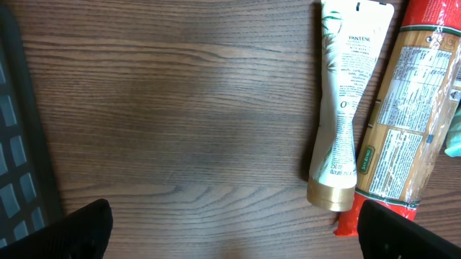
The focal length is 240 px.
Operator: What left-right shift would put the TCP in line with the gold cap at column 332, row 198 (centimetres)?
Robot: 10.2 centimetres to the right.
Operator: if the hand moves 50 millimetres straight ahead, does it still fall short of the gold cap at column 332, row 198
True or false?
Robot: True.
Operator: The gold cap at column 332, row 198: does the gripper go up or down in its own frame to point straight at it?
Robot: Down.
